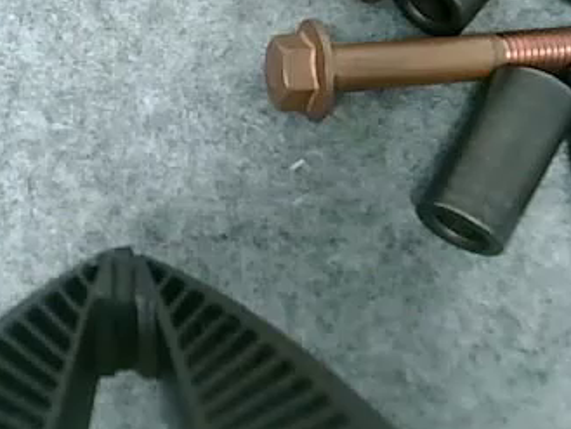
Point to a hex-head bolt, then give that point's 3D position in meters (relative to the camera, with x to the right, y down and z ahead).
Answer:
(436, 58), at (0.030, -0.032, 0.161)

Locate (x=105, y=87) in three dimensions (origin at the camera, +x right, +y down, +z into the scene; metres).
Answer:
(-0.038, -0.026, 0.160)

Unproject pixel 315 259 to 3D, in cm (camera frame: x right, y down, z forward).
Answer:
(0.6, 0.9, 16.0)

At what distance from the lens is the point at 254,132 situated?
0.535 ft

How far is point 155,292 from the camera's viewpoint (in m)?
0.116

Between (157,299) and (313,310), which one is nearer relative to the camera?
(157,299)

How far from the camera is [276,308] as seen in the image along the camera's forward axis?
157 millimetres

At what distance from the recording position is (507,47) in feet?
0.539

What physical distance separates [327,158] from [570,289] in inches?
2.12

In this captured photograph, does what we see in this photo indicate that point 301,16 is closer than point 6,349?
No

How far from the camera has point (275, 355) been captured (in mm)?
103

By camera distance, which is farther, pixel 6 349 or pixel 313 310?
pixel 313 310

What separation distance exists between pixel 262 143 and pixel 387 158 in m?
0.026

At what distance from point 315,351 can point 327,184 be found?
0.033 m

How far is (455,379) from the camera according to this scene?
16.0cm

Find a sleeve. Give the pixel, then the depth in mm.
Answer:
(497, 158), 153 mm

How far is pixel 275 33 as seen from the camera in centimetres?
16.8

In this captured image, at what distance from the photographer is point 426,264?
16.3cm

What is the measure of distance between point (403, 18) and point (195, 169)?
0.187ft
